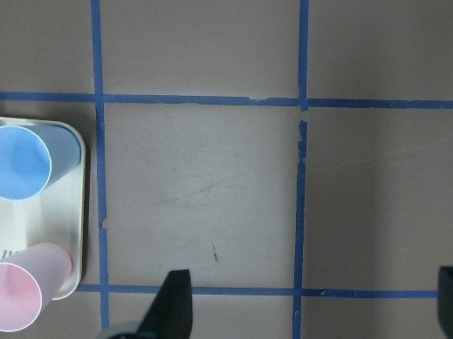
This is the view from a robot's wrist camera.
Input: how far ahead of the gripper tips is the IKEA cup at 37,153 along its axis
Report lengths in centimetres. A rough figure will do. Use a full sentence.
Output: Moving straight along its axis, the tool tip reaches the level of the IKEA cup at 37,153 after 31 cm.
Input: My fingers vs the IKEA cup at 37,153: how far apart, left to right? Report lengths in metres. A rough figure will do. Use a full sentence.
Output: The left-right offset of the IKEA cup at 37,153 with respect to the end effector is 0.30 m left.
